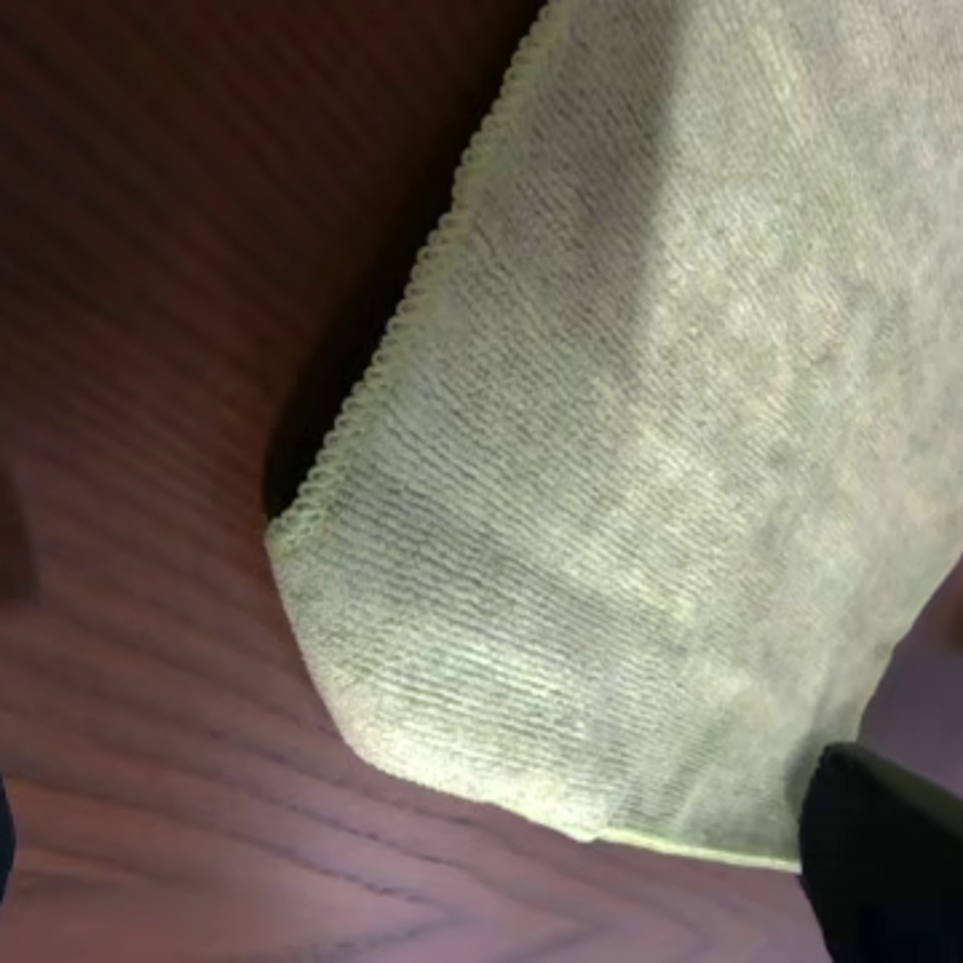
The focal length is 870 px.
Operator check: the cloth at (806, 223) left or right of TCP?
right

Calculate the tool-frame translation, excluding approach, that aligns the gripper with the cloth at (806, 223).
right: 0.092 meters, then up: 0.040 meters

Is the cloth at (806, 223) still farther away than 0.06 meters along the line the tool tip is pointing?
yes

